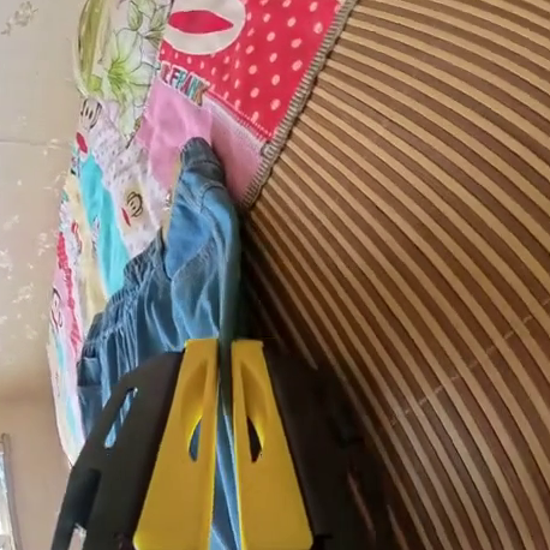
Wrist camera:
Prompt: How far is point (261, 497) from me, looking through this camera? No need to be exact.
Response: 0.06 metres

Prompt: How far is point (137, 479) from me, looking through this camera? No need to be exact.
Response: 0.06 metres

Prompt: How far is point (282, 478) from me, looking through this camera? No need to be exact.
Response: 0.07 metres

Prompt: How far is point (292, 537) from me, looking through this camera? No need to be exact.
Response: 0.05 metres

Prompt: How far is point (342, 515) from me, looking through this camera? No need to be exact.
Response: 0.06 metres

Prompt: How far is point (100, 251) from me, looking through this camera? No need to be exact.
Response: 0.48 metres

